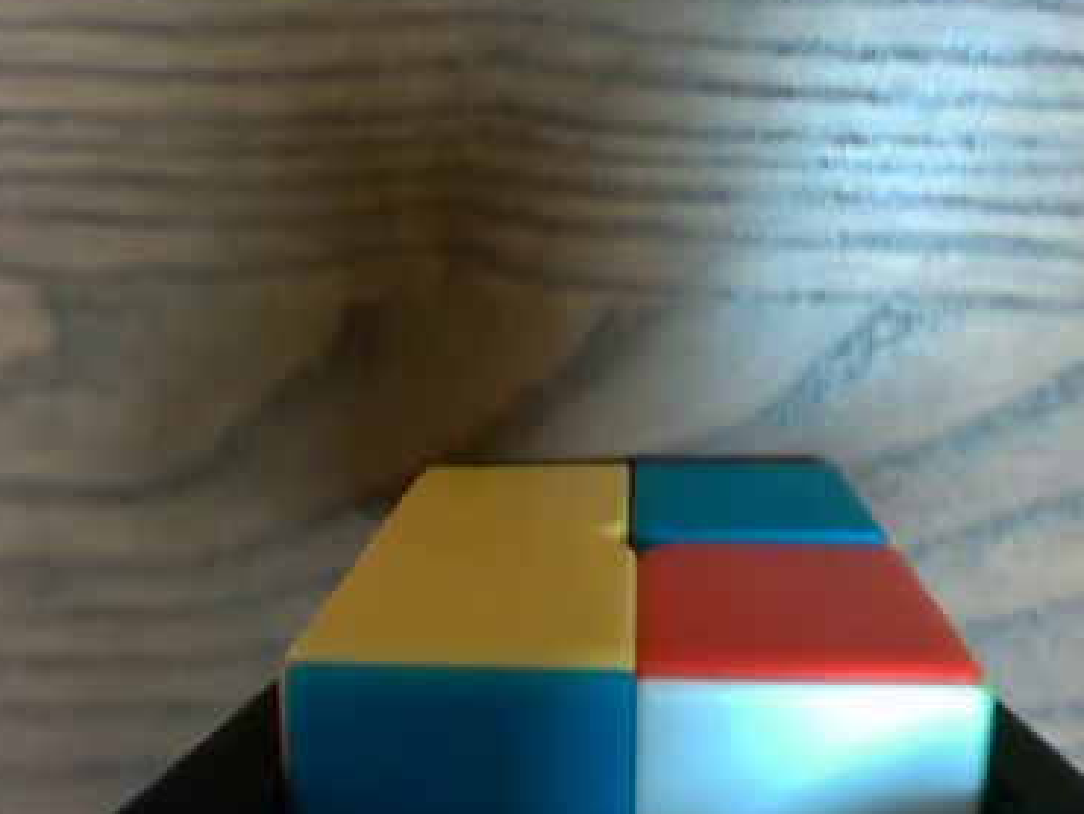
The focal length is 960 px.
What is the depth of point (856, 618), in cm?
7.5
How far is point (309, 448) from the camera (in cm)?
11.6
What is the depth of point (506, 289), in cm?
11.3
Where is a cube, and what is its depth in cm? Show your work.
Location: (818, 700)
Endpoints: (638, 708), (991, 708)
Size in the image = 991 − 638 = 353 px
Actual size ≈ 2.5 cm
Depth = focal length × actual size / size in the image = 960 × 2.5 / 353 = 6.8 cm
